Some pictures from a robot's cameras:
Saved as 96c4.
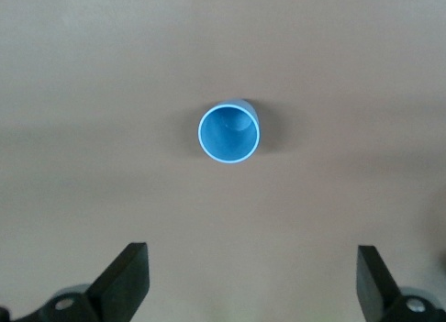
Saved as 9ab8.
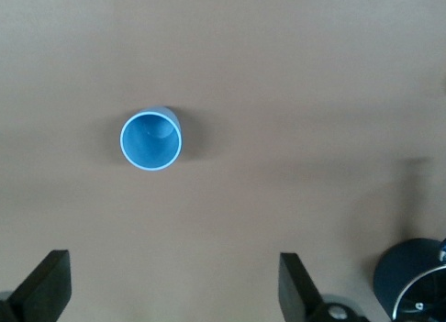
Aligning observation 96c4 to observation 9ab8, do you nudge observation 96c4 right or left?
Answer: left
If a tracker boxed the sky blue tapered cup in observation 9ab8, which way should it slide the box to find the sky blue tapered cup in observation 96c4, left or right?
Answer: right
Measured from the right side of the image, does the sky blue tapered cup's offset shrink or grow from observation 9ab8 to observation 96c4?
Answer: shrink
